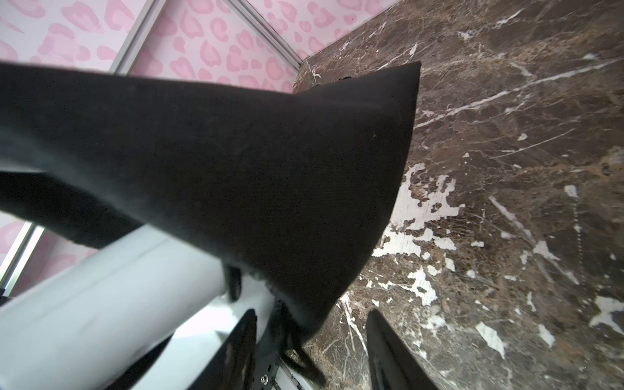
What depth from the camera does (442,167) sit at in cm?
29.0

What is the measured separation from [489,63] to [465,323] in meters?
0.306

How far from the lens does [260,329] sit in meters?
0.094

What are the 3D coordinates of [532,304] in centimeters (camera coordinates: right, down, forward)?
(19.8, 9.0, 19.3)

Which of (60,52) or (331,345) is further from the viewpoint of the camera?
(60,52)

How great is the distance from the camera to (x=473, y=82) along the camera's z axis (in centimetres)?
29.9

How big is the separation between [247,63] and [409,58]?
525mm

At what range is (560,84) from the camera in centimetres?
23.1

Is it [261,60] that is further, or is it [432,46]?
[261,60]

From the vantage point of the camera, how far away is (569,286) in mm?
182

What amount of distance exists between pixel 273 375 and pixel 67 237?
1.277ft

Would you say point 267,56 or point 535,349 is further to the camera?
point 267,56

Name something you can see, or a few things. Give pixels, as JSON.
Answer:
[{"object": "pouch", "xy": [236, 152]}]

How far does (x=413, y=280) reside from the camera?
269 millimetres

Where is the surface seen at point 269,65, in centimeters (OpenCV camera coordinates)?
(-14.1, -42.2, 76.0)

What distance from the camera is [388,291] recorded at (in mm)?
286

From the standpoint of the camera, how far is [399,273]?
28.3 cm

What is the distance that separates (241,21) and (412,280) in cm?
81.2
